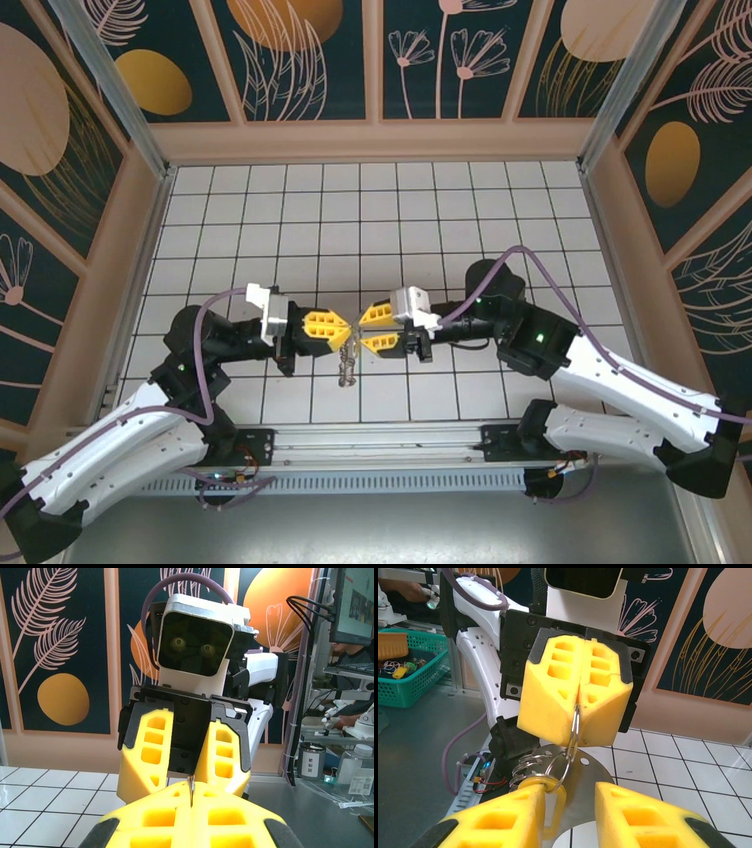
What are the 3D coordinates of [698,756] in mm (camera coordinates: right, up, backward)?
(380, -132, -650)

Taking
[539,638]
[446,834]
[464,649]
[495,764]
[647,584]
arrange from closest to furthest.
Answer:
[446,834], [539,638], [464,649], [495,764], [647,584]

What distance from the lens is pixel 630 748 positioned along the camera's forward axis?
63.5 cm

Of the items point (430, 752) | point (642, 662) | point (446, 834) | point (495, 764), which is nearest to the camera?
point (446, 834)

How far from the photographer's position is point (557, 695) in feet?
0.302

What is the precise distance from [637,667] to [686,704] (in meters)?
0.668

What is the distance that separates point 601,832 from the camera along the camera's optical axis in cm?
8.1

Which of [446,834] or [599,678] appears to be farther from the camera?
[599,678]

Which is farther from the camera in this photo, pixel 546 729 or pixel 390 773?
pixel 390 773

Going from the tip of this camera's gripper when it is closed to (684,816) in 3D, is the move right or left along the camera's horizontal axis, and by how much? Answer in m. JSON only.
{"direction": "right", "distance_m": 0.031}

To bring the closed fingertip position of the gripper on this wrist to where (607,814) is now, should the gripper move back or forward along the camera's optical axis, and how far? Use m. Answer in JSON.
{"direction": "back", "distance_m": 0.025}

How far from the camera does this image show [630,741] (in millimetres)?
657

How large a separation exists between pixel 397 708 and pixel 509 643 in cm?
62.9

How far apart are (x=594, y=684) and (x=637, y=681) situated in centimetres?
6.4

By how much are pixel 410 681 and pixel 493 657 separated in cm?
28.5

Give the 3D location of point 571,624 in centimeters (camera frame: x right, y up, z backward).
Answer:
(0.4, 5.4, -14.5)

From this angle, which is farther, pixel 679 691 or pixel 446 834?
pixel 679 691

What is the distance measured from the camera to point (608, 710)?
98 mm

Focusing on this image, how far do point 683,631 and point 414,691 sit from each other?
2.451ft

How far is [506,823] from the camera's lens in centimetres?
7.2

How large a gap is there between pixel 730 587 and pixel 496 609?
0.575 m

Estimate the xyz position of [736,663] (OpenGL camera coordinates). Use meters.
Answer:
(0.495, 0.134, -0.659)

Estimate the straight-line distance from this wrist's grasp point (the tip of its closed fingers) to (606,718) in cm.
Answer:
3.5

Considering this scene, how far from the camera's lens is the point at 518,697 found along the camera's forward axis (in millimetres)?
176

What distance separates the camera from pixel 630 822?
71 millimetres

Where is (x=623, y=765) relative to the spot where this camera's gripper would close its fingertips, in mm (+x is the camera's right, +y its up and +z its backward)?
(144, -104, -486)

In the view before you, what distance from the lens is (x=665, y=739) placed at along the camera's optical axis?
696mm
